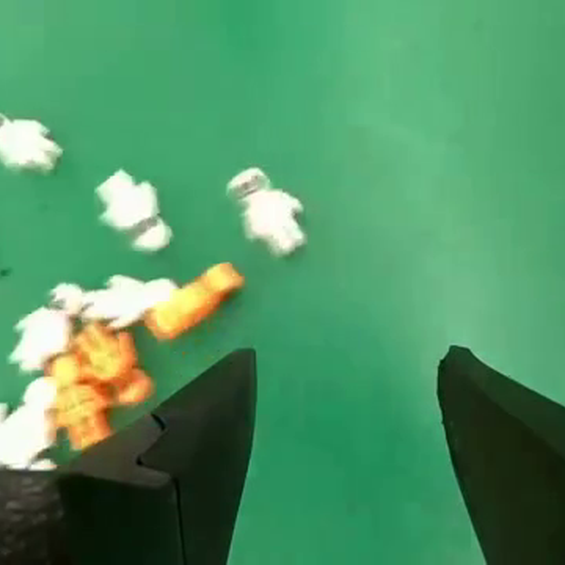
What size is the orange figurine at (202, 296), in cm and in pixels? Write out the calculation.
Real size ≈ 3.9 cm
Edge pixels: (151, 330), (238, 273)
Apparent size = sqrt((238 - 151)^2 + (330 - 273)^2) = 104 px
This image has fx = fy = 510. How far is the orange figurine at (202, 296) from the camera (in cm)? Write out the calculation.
Depth = focal length * real size / apparent size = 510 * 3.9 / 104 = 19.1 cm
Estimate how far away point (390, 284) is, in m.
0.19
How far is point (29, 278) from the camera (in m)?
0.21
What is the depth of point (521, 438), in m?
0.07
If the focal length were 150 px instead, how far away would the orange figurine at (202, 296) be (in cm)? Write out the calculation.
Depth = focal length * real size / apparent size = 150 * 3.9 / 104 = 5.6 cm
